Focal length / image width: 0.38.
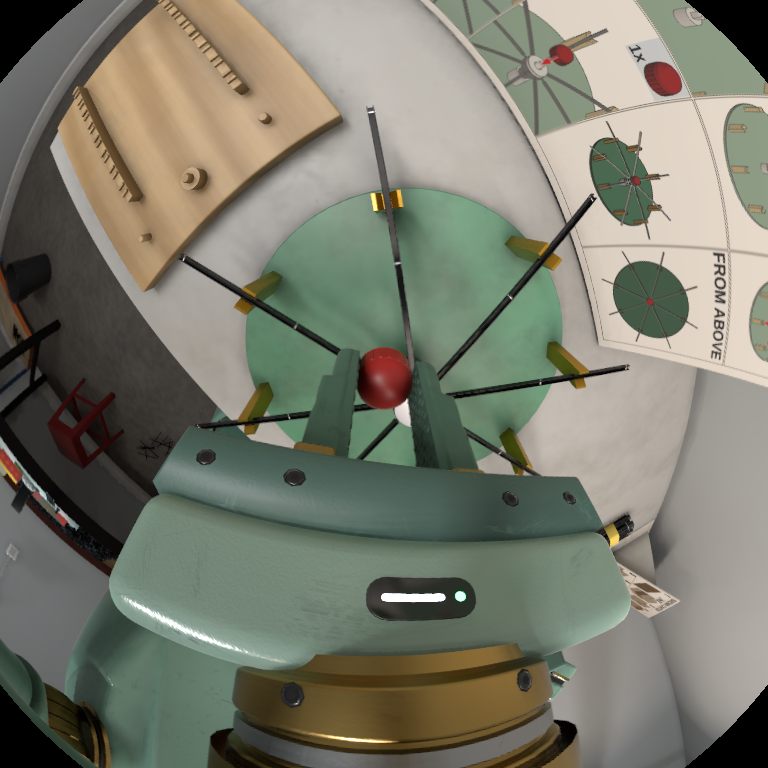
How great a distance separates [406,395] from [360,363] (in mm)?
28

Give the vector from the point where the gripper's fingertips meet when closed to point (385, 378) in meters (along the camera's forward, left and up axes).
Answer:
(-0.019, -0.001, -0.004)

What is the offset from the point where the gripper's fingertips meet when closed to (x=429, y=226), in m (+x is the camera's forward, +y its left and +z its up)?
(0.041, -0.033, 0.110)

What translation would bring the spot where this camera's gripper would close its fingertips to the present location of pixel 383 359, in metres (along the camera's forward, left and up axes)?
(-0.016, 0.000, 0.005)

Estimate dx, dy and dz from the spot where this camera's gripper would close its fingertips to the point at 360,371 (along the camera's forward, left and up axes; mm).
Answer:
(-13, 11, 0)

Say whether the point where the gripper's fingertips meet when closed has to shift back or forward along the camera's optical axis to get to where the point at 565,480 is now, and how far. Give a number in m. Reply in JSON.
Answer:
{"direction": "back", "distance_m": 0.081}

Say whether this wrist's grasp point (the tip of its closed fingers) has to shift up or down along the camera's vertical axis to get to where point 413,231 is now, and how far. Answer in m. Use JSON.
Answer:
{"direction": "up", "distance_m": 0.106}

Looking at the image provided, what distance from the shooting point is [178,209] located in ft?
0.55

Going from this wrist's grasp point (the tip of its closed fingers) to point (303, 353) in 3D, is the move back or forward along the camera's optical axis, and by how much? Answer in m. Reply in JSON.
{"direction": "forward", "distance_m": 0.096}

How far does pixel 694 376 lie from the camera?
27.4 centimetres

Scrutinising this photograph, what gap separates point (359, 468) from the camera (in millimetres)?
64

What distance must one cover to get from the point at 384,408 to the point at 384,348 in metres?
0.03

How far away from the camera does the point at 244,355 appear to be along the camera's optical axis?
259 mm

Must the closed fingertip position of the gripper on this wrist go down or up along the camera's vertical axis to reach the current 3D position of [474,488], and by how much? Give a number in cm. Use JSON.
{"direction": "down", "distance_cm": 3.1}

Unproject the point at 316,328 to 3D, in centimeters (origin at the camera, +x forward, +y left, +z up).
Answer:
(23.6, 5.6, 4.6)

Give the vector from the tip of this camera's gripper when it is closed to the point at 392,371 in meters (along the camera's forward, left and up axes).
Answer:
(-0.019, -0.004, -0.001)

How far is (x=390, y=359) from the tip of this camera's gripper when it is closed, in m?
0.02

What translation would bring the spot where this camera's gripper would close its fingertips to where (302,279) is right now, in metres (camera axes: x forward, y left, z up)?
(0.062, 0.064, 0.076)

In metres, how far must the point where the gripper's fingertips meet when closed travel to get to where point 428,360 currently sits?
0.11

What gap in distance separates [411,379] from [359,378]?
0.082ft
